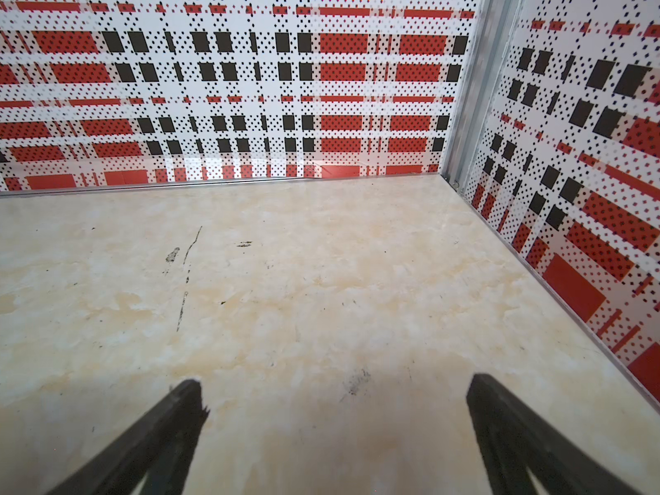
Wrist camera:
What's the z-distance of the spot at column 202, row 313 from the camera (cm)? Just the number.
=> 24.9
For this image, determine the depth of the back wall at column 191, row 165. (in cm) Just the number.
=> 47.3
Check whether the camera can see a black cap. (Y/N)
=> N.
